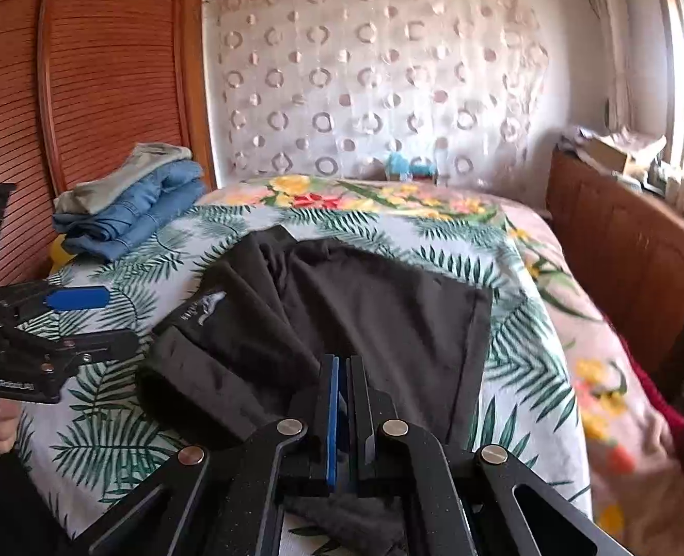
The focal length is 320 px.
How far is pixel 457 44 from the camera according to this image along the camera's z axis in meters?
1.52

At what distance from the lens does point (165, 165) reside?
483mm

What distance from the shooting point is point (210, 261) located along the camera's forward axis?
0.37 metres

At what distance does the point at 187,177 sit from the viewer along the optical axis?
0.54m

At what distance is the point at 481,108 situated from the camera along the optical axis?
5.552ft

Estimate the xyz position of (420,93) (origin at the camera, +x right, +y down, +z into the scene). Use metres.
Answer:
(0.482, -1.141, 1.756)

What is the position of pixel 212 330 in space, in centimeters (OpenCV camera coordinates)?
(-9.2, 3.7, 21.9)

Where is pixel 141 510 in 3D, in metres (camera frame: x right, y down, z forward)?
(-0.043, 0.049, 0.046)

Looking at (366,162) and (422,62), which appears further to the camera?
(366,162)

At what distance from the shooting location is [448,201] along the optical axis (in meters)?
1.30

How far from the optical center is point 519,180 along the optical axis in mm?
1843

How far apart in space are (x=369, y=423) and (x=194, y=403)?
0.13 m

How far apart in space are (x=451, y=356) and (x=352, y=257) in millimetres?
152

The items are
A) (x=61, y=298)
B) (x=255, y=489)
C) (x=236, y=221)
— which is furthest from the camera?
(x=236, y=221)

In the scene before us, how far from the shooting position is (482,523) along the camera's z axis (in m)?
0.05

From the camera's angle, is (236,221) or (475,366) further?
(236,221)

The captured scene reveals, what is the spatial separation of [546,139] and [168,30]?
7.104 feet

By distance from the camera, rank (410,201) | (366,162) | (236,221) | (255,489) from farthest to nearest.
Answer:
1. (366,162)
2. (410,201)
3. (236,221)
4. (255,489)

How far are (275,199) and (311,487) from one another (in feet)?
4.23

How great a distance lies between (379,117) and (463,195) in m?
0.90

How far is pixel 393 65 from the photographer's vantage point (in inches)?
66.75

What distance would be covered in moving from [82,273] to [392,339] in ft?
1.38

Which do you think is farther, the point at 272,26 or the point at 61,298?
the point at 272,26
